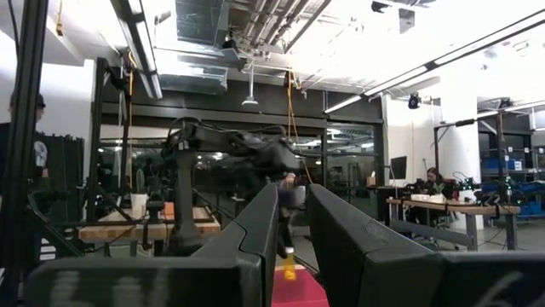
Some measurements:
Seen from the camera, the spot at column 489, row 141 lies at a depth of 4.2 meters.
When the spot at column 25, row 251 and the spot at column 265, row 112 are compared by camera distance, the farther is the spot at column 265, row 112.
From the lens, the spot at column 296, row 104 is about 5.0 meters away.
